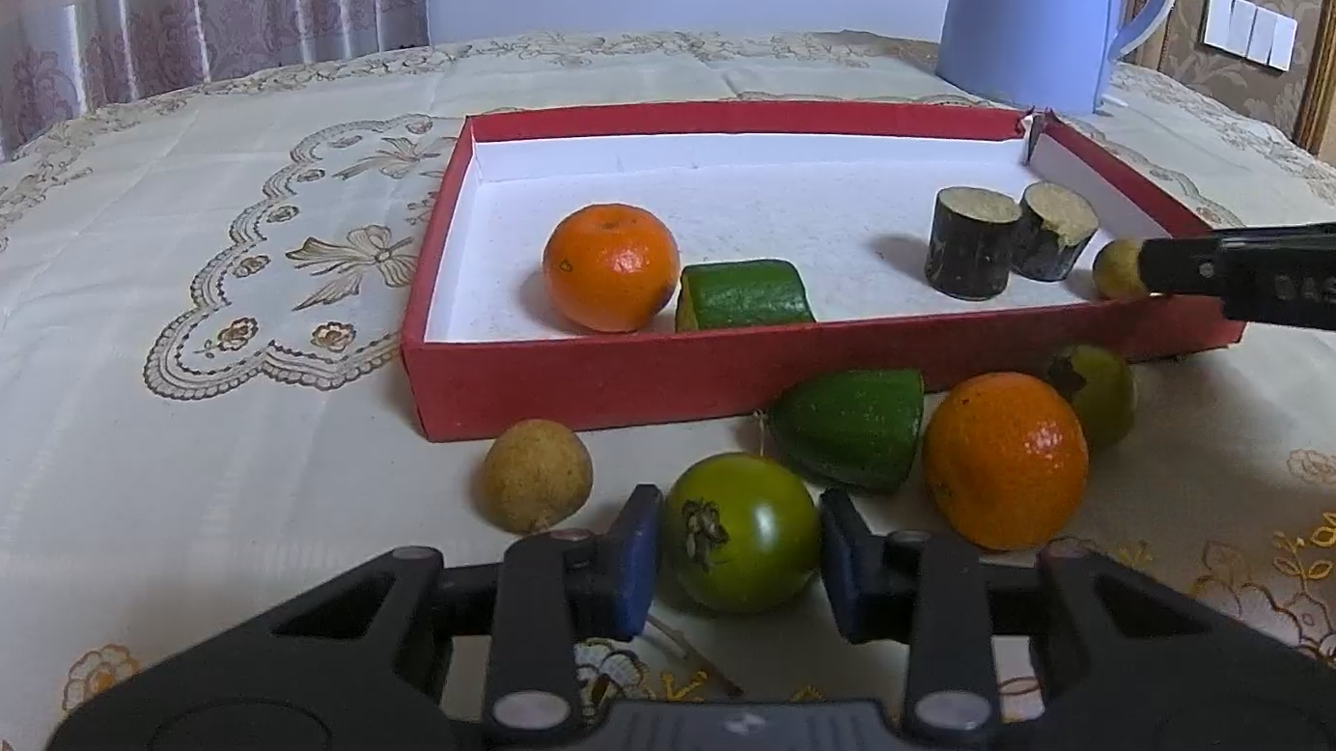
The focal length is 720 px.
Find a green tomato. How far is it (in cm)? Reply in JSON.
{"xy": [741, 530], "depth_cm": 13.1}
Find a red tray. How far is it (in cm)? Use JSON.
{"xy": [590, 375], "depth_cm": 18.2}
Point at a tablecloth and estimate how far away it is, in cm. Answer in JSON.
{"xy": [235, 396], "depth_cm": 19.1}
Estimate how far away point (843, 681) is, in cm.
13.6
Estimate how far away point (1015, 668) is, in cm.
13.5
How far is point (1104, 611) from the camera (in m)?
0.073
